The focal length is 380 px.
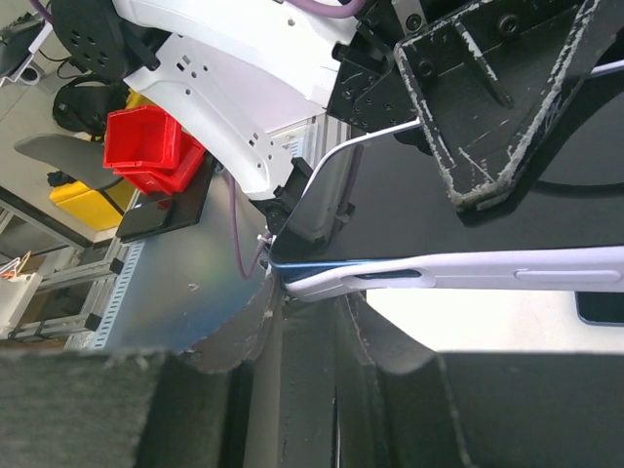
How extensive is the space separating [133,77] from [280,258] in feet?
1.02

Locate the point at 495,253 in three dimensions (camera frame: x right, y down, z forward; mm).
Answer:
(42, 3, 86)

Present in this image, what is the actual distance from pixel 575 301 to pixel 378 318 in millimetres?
380

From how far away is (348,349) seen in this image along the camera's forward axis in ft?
0.30

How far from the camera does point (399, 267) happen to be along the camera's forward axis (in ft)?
0.32

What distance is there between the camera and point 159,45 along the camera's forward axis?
1.115ft

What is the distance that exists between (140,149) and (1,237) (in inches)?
100.32

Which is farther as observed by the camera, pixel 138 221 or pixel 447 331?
pixel 138 221

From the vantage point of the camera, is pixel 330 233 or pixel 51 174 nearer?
pixel 330 233

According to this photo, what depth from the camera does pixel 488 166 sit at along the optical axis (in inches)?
3.76

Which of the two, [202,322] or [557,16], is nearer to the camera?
[557,16]

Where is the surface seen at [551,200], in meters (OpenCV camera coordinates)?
(0.055, -0.009, 0.087)

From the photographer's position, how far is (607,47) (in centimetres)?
11.1

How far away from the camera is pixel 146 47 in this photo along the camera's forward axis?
329mm

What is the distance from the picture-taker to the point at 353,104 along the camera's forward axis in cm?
27.5

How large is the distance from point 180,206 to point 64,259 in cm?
239.1

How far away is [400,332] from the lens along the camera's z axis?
9.0cm

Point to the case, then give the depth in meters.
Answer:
(487, 275), 0.088 meters
